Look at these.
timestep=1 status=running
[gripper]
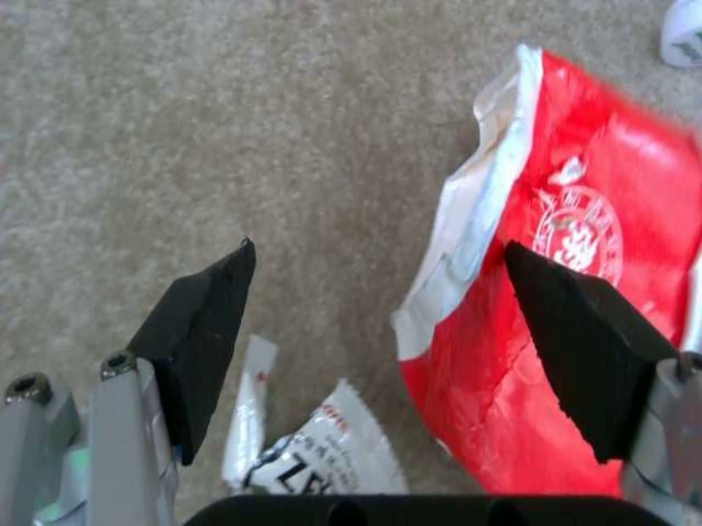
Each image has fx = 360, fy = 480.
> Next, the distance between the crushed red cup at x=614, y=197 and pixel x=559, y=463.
Somewhere around 0.079 m.
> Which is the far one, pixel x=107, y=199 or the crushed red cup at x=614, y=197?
Pixel x=107, y=199, by depth.
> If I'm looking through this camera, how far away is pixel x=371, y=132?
Pixel x=371, y=132 sits about 0.172 m away.
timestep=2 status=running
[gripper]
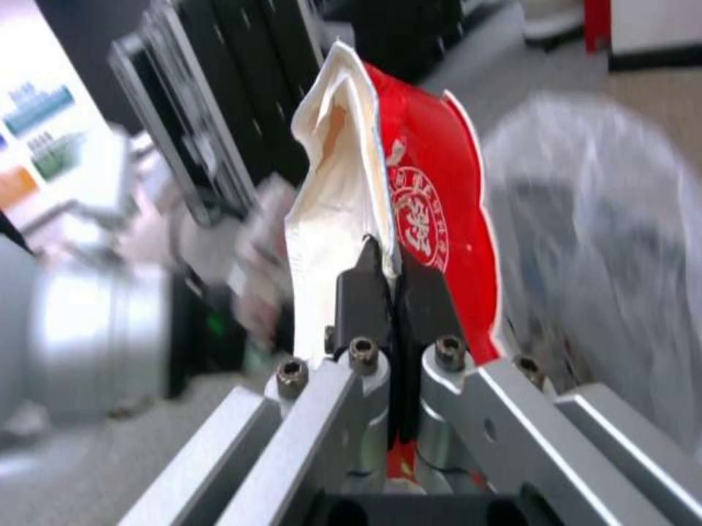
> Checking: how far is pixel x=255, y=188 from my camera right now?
Maybe 1.340 m.
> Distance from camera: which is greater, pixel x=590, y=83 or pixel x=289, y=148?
Pixel x=289, y=148 sits farther back.
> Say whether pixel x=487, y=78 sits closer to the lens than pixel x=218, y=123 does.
no
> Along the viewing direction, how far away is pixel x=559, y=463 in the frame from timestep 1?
0.129 m from the camera.
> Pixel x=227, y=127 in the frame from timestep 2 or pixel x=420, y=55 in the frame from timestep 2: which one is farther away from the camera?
Pixel x=420, y=55 in the frame from timestep 2 is deeper.
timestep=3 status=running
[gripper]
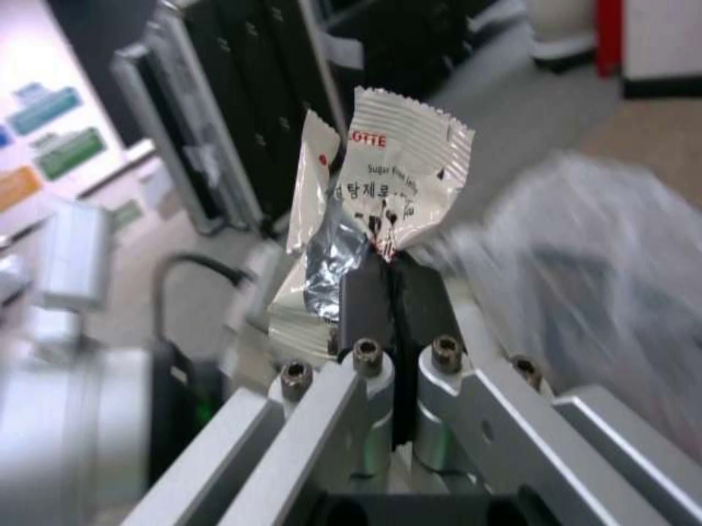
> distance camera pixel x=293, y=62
Maybe 1.271 m.
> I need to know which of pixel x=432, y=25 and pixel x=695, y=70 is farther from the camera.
Pixel x=432, y=25 sits farther back.
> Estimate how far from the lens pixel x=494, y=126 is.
Estimated at 1.334 m.
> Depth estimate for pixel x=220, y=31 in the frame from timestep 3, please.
About 1.149 m from the camera.
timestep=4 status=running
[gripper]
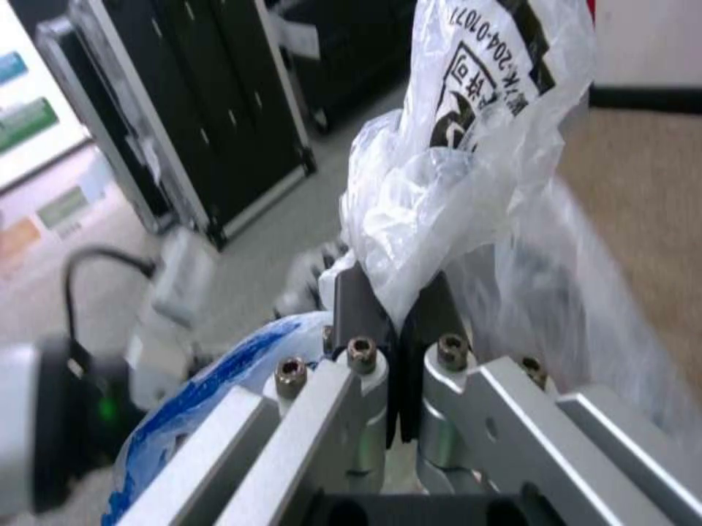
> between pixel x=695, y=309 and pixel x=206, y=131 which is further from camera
That would be pixel x=206, y=131.
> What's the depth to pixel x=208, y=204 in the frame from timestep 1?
0.158 m or so.
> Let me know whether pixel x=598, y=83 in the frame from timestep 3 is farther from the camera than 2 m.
no
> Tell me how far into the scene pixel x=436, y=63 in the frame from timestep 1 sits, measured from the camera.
About 0.182 m from the camera.
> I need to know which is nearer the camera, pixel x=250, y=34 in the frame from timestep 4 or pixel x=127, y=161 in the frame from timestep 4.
Pixel x=250, y=34 in the frame from timestep 4 is nearer the lens.
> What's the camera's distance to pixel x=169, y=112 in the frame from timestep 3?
About 1.536 m.
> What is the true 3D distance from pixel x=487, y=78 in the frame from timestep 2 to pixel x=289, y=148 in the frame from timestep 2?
They're about 0.873 m apart.
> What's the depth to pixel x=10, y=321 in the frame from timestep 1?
It's about 0.142 m away.
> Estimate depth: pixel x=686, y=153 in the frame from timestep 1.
Approximately 0.131 m.
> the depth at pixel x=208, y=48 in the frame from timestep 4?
Its depth is about 1.091 m.
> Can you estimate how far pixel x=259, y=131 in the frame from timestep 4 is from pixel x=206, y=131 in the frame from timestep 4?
About 0.176 m apart.
